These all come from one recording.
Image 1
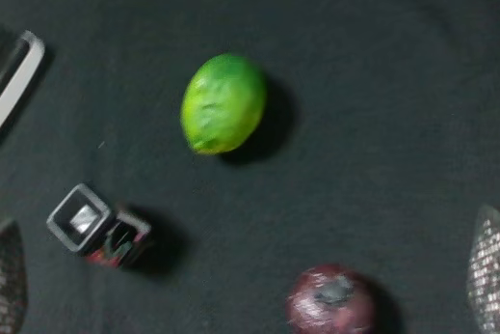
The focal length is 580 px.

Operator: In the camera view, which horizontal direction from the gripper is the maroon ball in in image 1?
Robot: right
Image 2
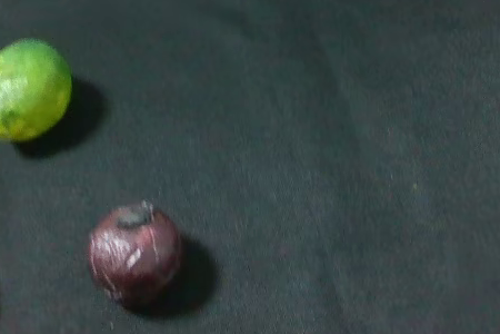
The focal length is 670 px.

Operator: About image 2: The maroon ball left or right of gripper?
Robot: left
